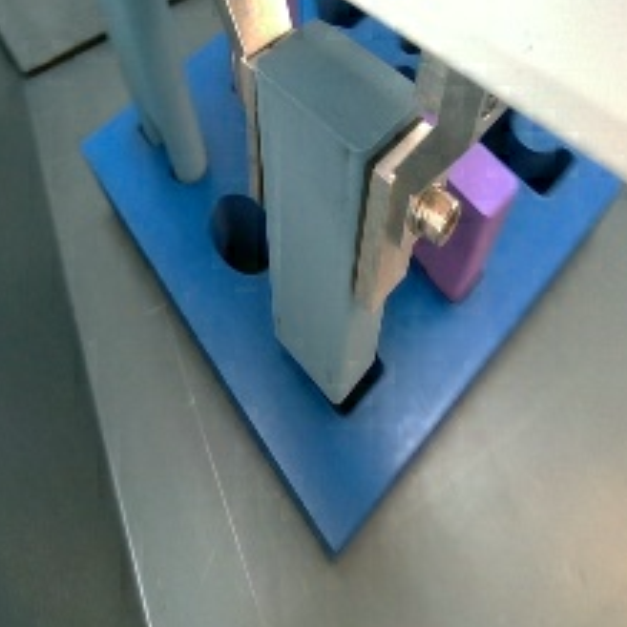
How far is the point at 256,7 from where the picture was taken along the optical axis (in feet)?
0.415

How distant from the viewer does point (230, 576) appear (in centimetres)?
22.6

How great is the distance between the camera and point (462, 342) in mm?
215

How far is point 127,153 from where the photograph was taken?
10.50 inches

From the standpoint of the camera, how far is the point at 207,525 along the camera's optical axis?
23.6cm

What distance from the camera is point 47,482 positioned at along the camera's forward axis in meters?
0.206

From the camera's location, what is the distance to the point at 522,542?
0.229 m

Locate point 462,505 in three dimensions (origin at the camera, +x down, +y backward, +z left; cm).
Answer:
(7.5, -23.6, -7.8)

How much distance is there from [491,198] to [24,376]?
0.757 feet

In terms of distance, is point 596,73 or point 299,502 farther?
point 299,502

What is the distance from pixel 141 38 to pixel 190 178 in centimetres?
6.9

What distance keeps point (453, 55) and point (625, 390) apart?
24.2cm

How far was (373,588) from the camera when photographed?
223mm

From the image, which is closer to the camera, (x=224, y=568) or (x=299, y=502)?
(x=299, y=502)

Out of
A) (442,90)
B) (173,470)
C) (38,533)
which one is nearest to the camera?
(442,90)

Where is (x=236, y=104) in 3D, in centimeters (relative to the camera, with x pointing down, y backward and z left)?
(-9.7, -27.7, 4.8)

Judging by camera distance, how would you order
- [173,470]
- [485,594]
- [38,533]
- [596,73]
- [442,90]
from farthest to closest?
[173,470], [485,594], [38,533], [442,90], [596,73]

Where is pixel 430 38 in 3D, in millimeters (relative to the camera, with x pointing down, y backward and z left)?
(-36, -80, -21)

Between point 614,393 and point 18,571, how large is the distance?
0.988 ft

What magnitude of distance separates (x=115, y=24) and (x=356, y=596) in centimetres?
23.6

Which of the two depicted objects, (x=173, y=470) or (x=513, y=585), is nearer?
(x=513, y=585)

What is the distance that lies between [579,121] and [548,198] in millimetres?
194

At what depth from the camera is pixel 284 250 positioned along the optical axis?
0.163 meters
